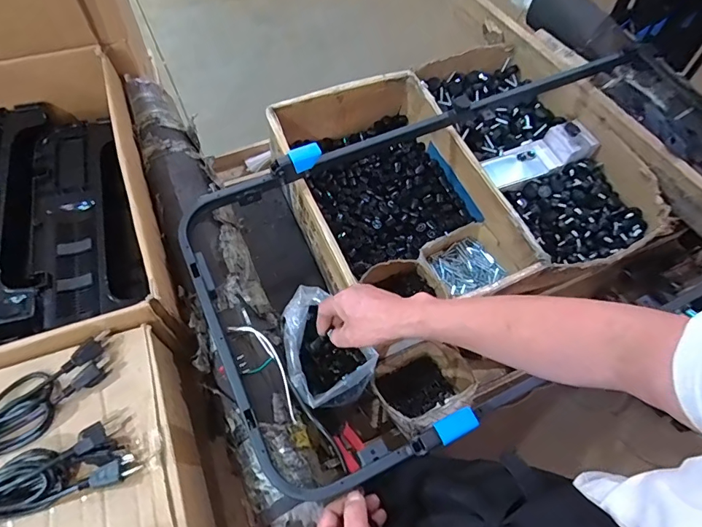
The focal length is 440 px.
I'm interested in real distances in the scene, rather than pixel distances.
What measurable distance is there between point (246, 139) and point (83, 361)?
1.517 meters

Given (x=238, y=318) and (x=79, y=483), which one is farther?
(x=238, y=318)

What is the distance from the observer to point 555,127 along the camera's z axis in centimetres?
101.3

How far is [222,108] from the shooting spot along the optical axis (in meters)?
1.939

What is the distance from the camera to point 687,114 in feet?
3.066

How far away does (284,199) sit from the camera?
1.002m

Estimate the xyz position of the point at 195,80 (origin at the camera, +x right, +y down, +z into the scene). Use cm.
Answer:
(-70.6, -83.3, 197.1)

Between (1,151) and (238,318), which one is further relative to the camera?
(1,151)

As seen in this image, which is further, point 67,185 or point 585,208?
point 585,208

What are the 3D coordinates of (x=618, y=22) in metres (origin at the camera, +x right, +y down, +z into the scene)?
(0.676, -0.610, 1.135)

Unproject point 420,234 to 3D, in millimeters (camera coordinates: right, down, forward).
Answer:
(148, -63, 949)

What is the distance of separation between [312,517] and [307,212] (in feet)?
1.586

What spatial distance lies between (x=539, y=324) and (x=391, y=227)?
0.507 m

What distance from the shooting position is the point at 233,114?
1924 millimetres

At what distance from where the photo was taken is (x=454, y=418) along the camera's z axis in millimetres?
572

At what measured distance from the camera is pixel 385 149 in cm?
103.4

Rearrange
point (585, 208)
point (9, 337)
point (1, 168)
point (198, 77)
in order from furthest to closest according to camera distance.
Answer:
point (198, 77), point (585, 208), point (1, 168), point (9, 337)

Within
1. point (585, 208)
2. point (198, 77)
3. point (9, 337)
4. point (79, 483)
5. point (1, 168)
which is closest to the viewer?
point (79, 483)

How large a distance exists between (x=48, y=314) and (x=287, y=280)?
16.72 inches

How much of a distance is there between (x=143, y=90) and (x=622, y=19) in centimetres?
116.5

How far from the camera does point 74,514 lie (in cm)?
51.4

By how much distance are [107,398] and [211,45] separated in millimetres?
2069

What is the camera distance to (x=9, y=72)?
81.1 centimetres
